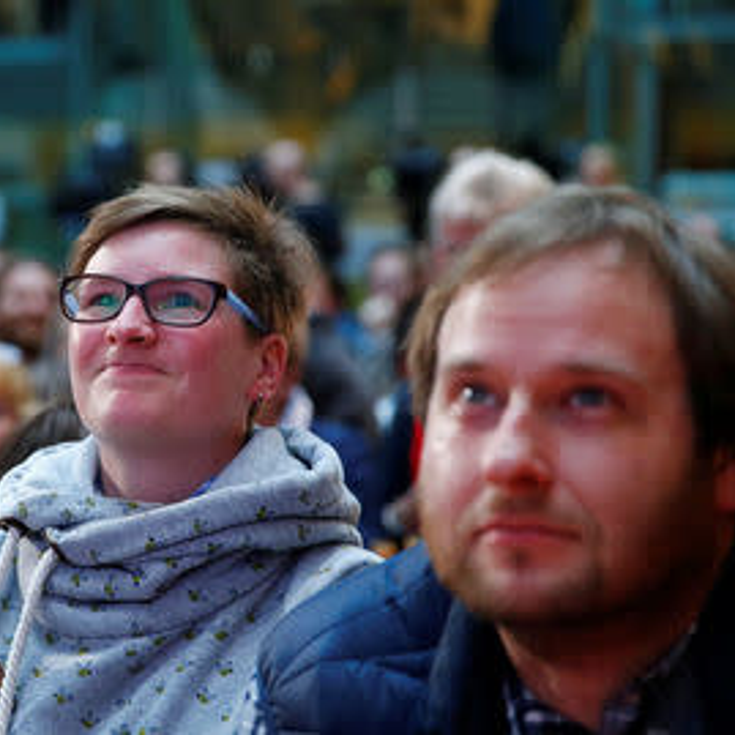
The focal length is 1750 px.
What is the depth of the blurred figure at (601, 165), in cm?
758.0
